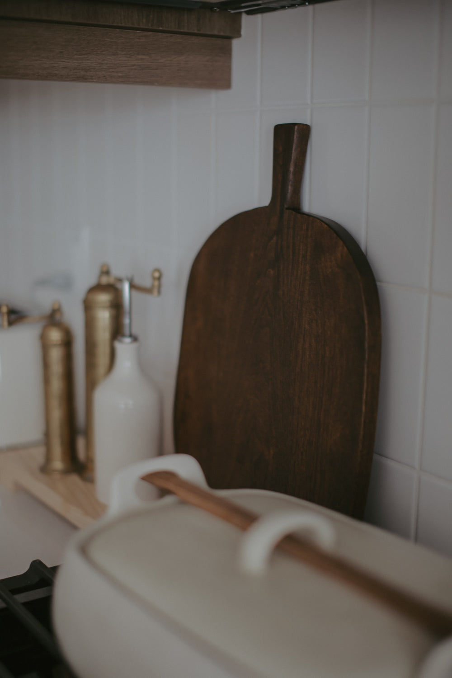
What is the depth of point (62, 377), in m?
1.108
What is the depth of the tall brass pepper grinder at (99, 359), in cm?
103.9
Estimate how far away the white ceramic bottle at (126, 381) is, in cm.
94.2
